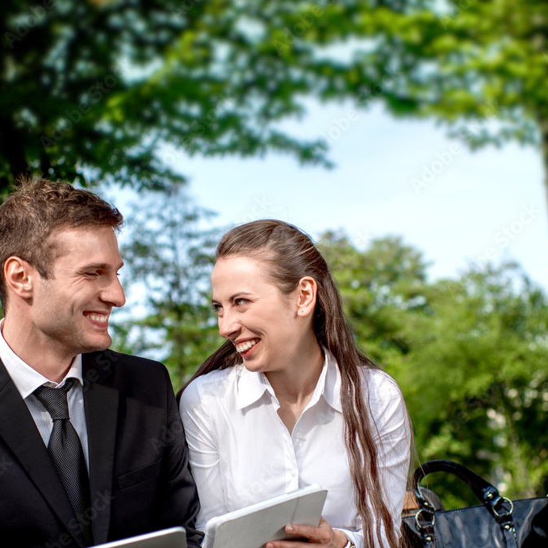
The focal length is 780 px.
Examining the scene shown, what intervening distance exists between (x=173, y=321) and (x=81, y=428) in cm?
589

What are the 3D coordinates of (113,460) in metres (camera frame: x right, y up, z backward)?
(-0.48, -0.55, -2.32)

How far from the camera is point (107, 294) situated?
2416 millimetres

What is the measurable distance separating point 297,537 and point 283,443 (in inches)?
20.1

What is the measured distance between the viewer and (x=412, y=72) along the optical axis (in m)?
8.60

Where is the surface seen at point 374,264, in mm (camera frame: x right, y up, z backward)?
(1947, 187, -15128)

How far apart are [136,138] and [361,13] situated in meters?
3.91

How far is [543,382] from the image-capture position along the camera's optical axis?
14.7m

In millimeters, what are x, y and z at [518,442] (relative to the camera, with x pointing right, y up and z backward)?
(4542, -3134, -14595)

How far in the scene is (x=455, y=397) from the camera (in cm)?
1455

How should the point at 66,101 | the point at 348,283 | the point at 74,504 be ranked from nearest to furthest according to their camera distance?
the point at 74,504 → the point at 66,101 → the point at 348,283

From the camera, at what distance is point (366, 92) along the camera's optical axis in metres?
8.51

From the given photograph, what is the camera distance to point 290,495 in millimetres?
2034

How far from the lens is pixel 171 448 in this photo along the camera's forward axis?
8.23 ft

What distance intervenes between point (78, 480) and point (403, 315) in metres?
14.0

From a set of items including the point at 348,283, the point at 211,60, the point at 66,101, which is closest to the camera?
the point at 66,101

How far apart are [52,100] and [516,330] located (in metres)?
11.4

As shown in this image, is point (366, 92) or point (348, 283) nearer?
point (366, 92)

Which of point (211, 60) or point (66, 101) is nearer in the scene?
point (66, 101)

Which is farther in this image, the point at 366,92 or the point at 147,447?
the point at 366,92

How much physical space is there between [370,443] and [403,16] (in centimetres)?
667

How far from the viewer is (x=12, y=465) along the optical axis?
216 cm

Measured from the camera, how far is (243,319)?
8.66 ft
